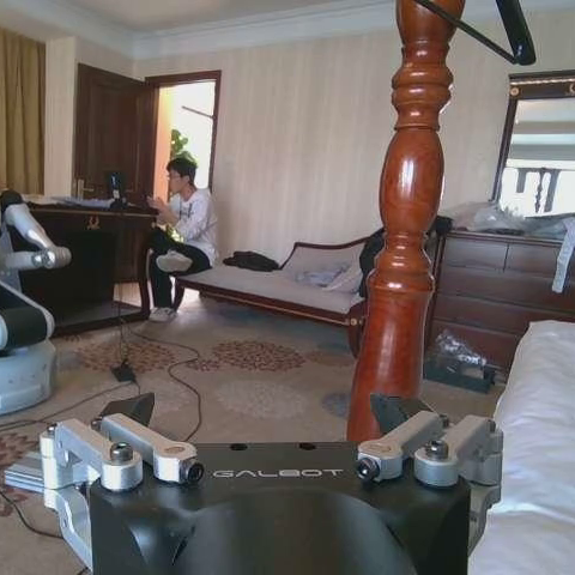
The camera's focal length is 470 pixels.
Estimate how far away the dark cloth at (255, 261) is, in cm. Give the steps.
Real size ≈ 41.9 cm
Edges: (231, 257), (278, 266)
Apparent size = sqrt((278 - 231)^2 + (266 - 257)^2) = 48 px
Depth = focal length * real size / apparent size = 470 * 41.9 / 48 = 410.3 cm
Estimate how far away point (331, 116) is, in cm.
379.9
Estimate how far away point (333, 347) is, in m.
3.277
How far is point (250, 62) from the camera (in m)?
4.138
